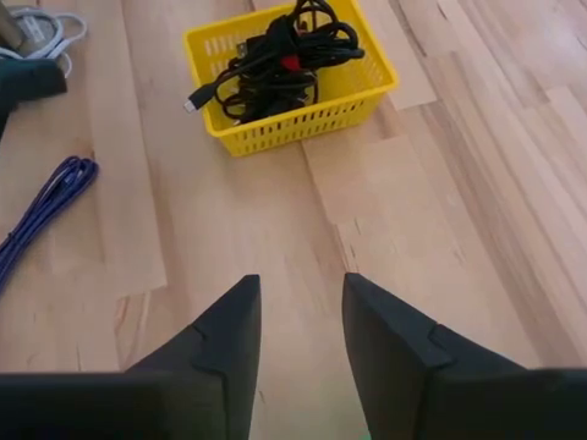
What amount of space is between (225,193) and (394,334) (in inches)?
10.97

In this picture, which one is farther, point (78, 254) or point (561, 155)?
point (561, 155)

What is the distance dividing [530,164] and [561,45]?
144 mm

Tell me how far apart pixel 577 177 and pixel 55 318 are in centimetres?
44.2

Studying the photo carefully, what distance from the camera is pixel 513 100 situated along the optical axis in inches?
14.86

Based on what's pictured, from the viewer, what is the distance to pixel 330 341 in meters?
0.295

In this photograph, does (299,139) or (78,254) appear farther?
(299,139)

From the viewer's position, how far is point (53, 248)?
31.7 centimetres

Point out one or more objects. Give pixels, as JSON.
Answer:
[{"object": "purple cable", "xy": [14, 245]}]

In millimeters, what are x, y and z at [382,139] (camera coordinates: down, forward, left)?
(-71, 360, -78)

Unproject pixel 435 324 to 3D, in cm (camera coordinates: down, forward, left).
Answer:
(2.0, 7.8, -2.7)

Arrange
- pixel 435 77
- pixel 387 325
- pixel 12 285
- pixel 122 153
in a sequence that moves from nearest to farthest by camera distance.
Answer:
pixel 387 325 < pixel 12 285 < pixel 122 153 < pixel 435 77

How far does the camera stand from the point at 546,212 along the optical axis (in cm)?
33.7

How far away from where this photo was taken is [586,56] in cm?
39.7

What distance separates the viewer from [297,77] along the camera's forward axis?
314 mm

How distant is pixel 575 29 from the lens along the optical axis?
41.0 centimetres

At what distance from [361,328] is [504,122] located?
34.6 cm

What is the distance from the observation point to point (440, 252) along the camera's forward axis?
322 millimetres
